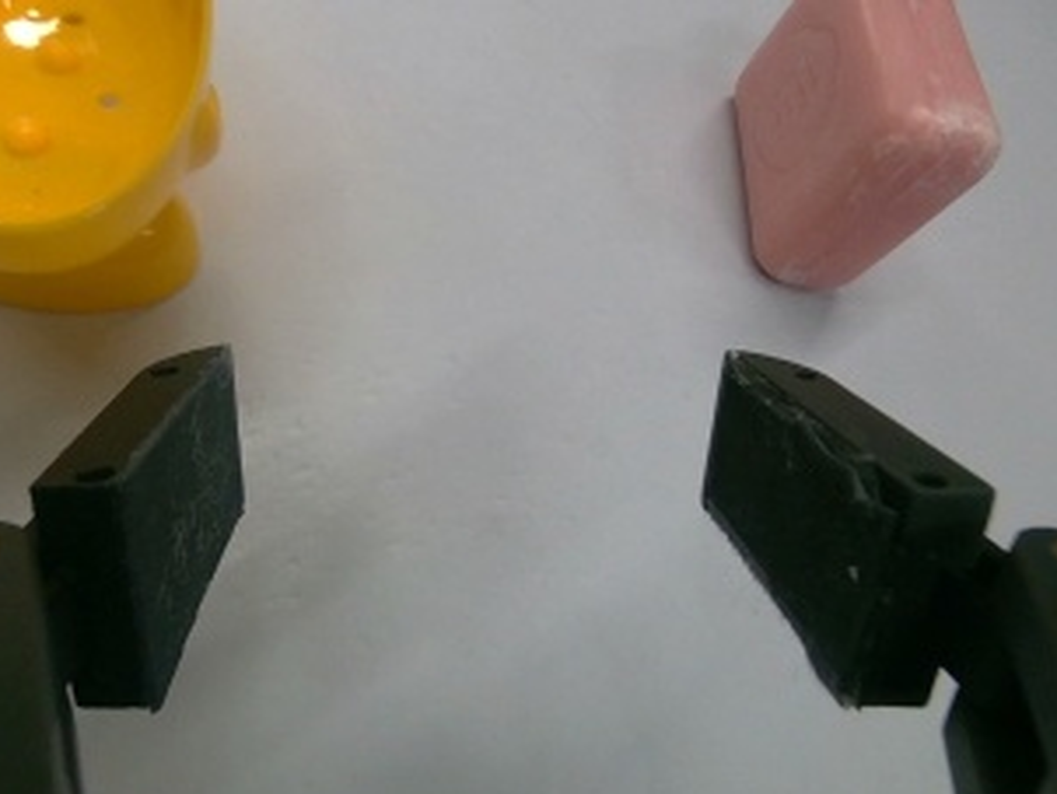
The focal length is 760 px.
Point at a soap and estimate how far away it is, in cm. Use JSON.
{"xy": [866, 127], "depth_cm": 16.1}
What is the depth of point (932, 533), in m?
0.072
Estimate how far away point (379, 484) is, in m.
0.149
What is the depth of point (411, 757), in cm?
12.8
